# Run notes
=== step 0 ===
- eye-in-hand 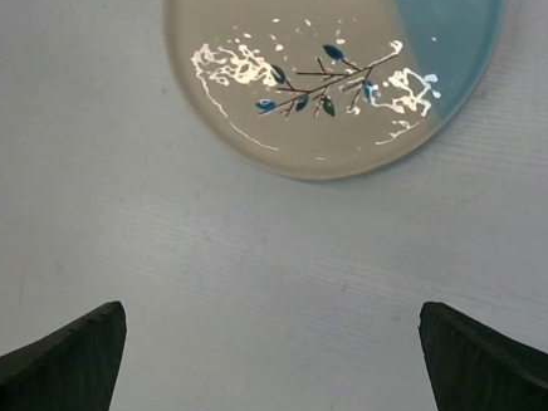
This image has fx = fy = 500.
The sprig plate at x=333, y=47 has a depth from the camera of 31 centimetres.
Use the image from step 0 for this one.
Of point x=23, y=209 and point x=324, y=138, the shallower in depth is point x=324, y=138.
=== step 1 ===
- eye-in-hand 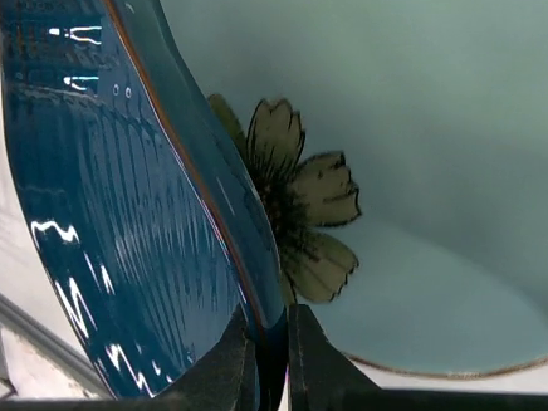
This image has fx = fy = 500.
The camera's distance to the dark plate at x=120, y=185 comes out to 19 centimetres.
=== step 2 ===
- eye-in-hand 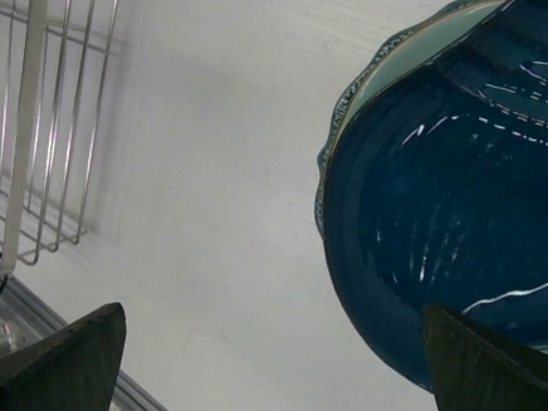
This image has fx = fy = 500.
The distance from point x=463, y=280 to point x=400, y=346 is 5 centimetres.
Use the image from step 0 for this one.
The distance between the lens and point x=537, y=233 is 29 centimetres.
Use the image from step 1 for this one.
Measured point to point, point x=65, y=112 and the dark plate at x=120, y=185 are 4 centimetres apart.
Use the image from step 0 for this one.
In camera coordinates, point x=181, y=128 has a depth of 36 centimetres.
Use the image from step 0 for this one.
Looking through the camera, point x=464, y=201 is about 30 centimetres away.
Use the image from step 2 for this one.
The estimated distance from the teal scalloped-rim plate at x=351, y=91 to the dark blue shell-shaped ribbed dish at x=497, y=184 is 10 centimetres.
